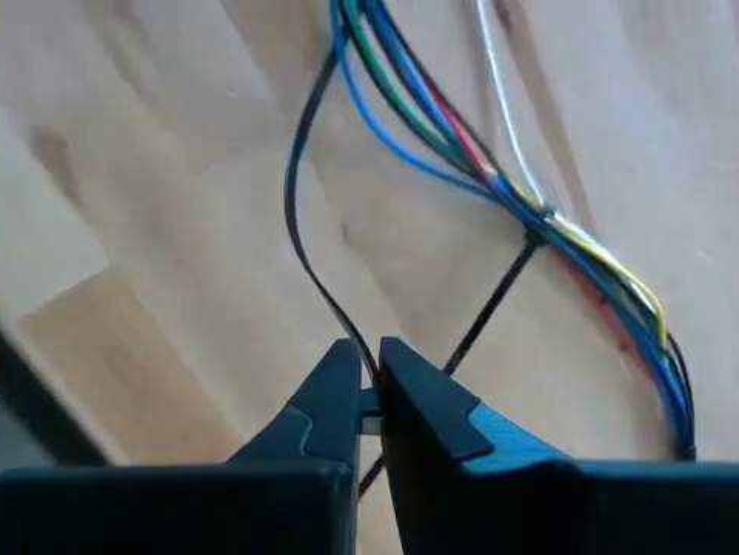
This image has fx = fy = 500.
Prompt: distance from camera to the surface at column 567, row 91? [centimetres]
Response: Approx. 20.8 centimetres

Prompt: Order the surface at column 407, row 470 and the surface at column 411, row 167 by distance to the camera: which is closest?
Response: The surface at column 407, row 470

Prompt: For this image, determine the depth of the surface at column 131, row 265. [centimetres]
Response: Approx. 18.9 centimetres

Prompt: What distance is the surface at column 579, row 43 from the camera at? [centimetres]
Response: Approx. 20.4 centimetres

